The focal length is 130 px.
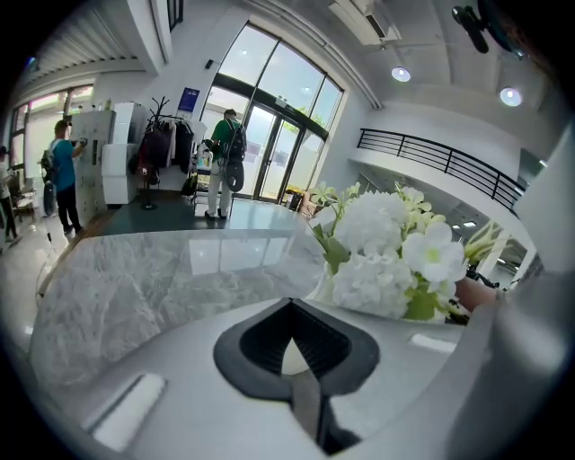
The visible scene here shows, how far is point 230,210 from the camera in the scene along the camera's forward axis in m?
2.463

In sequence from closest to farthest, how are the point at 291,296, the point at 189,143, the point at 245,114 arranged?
the point at 291,296 < the point at 189,143 < the point at 245,114

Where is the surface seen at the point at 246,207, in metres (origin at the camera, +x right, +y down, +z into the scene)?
(-0.980, -0.552, 3.037)

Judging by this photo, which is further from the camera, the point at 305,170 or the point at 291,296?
the point at 305,170

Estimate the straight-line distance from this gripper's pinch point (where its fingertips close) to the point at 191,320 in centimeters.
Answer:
27.0

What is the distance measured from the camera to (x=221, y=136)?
1483 millimetres

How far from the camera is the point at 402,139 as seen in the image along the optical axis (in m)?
2.964

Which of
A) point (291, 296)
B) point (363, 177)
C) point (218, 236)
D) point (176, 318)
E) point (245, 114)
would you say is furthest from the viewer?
point (363, 177)

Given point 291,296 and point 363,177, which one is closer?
point 291,296

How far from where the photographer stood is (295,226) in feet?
9.770

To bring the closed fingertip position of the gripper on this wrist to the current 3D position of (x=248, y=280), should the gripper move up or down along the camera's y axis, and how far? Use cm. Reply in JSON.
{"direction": "down", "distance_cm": 8.9}

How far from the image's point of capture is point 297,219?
3.507m

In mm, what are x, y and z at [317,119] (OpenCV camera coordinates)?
(846, -3329, 3319)

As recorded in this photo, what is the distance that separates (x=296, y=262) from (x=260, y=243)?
6.88 inches

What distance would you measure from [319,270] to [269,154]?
353.9cm

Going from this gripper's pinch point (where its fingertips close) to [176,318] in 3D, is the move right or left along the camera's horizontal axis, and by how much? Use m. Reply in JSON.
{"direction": "left", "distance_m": 0.240}

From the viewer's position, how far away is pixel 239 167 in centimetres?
180.8

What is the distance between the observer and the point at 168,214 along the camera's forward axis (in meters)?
1.717

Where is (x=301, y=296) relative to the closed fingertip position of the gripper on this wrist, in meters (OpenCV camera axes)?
(0.029, 0.142, 0.274)

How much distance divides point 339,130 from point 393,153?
6.165 ft

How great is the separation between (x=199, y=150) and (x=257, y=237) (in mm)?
2542

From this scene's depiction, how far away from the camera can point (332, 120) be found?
138.17 inches

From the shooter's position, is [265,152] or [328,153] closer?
[265,152]

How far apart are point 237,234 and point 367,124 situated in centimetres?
588.7

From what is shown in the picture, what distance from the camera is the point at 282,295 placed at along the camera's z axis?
370 millimetres

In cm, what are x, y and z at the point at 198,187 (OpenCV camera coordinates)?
(-159.7, -78.4, 206.7)

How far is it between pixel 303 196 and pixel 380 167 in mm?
2674
